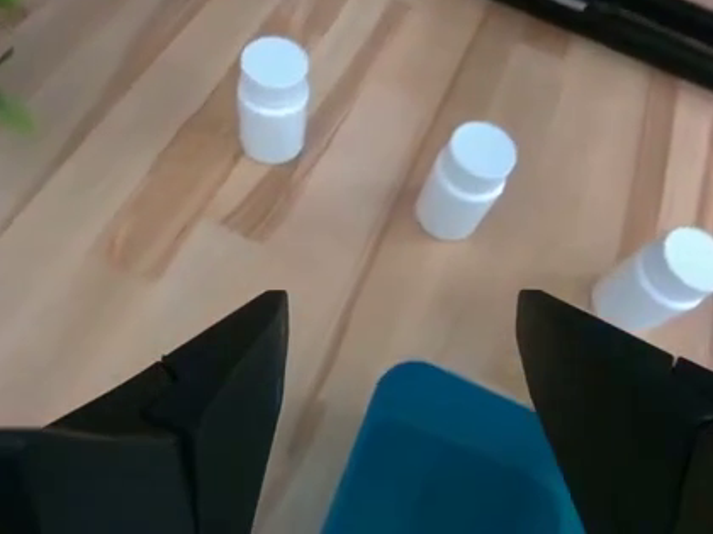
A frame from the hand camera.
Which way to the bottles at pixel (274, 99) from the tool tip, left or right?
Left.
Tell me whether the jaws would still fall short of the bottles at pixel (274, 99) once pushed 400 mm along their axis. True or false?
False.
